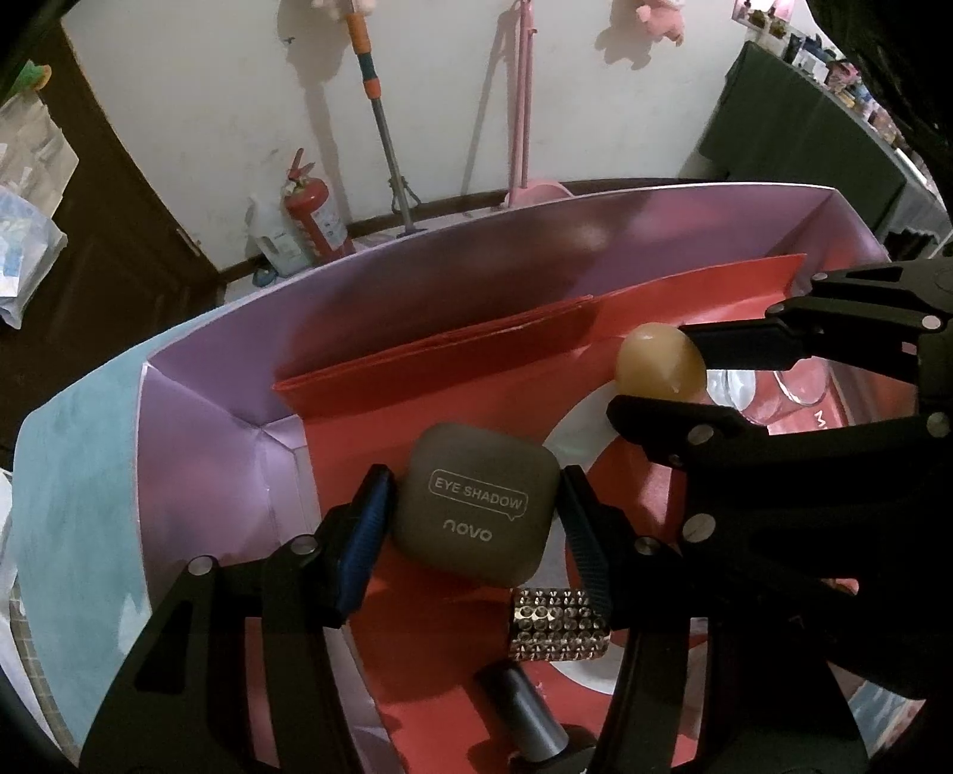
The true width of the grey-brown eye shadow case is 46 mm.
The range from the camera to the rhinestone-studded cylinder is 87 mm.
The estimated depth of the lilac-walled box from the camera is 101 mm.
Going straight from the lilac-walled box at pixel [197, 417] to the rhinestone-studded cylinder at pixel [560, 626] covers 135 mm.
